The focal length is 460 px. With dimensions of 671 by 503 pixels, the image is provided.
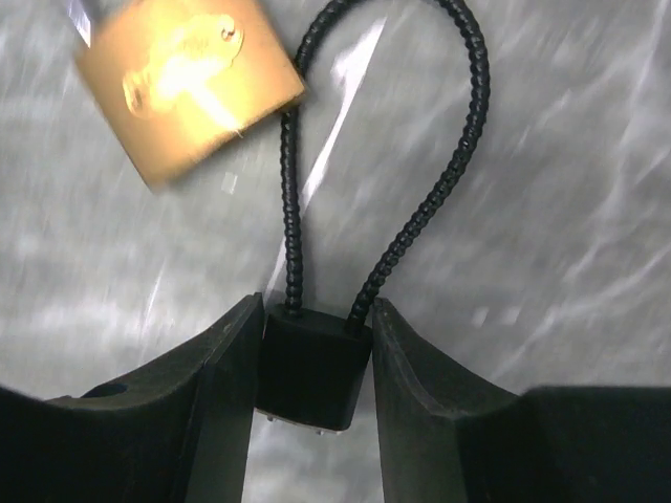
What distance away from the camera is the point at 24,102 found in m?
0.14

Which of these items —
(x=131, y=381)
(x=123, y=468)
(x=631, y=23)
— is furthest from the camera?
(x=631, y=23)

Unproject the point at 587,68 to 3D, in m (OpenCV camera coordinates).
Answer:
(0.078, -0.057, 0.140)

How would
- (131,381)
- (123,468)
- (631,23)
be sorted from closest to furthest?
1. (123,468)
2. (131,381)
3. (631,23)

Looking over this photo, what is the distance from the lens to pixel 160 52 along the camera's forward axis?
12.4 cm

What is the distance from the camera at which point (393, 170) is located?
0.15m

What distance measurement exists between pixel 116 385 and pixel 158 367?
0.01 meters

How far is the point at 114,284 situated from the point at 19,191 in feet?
0.14

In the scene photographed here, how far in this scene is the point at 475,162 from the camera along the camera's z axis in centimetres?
14.5

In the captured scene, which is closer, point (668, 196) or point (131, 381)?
point (131, 381)

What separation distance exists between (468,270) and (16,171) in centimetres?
15.3

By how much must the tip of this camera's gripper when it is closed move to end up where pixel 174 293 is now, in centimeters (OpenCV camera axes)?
(-4.9, -0.4, 0.5)

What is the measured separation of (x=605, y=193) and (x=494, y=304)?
5.0 centimetres

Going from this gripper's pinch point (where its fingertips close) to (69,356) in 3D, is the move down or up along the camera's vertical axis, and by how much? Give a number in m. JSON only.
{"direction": "down", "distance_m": 0.019}

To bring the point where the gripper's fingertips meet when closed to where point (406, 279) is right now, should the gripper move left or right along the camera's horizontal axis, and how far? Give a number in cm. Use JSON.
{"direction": "right", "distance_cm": 3.0}

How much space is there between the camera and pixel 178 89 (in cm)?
12.5

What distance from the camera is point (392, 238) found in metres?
0.15

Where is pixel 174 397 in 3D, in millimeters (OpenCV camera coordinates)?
(-24, 22, 68)

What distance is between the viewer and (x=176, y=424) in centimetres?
6.6

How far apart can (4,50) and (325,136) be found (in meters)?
0.10

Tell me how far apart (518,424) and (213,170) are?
0.422 ft

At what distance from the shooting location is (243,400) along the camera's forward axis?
113 mm

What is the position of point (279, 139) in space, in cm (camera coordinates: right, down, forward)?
(-1.8, -3.6, 14.5)

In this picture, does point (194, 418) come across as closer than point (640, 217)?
Yes

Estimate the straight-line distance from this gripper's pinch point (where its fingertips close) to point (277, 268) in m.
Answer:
0.02

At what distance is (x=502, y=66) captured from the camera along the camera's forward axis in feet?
0.46

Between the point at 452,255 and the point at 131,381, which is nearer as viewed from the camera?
the point at 131,381
